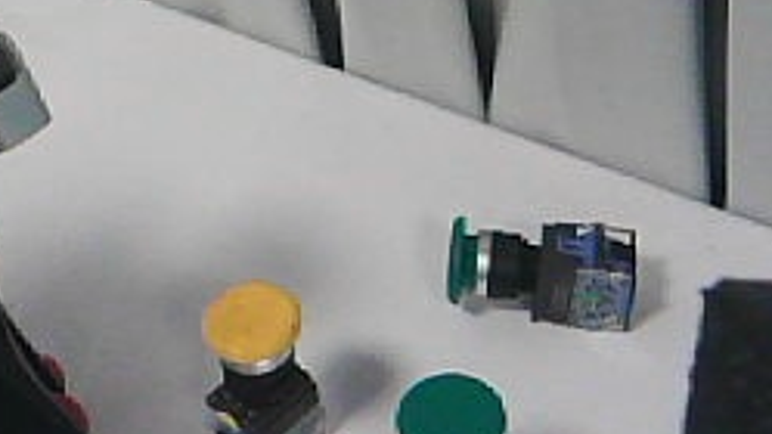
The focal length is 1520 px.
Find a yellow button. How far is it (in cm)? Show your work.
Position in the image: (255, 317)
Endpoints: (206, 323), (299, 323)
Size in pixels = 299 - 206 = 93 px
Real size ≈ 3.5 cm
Distance from the camera = focal length × real size / size in pixels = 1520 × 3.5 / 93 = 57.2 cm
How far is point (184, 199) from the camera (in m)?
0.747
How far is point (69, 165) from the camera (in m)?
0.781
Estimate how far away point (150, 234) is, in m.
0.733
